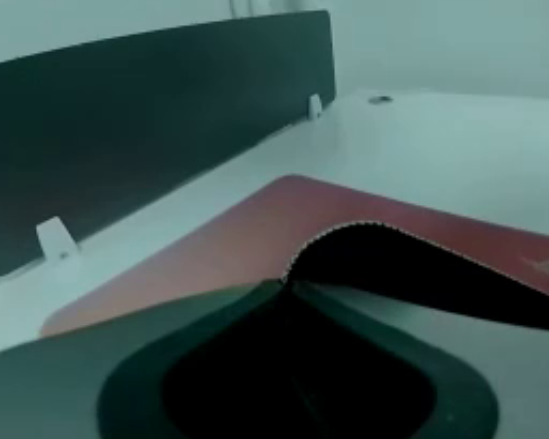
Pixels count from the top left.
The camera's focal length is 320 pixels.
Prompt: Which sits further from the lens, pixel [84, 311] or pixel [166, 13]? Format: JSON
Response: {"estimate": "pixel [166, 13]"}

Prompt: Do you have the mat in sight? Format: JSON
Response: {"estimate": true}

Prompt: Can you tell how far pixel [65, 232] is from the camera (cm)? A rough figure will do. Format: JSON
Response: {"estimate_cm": 38}

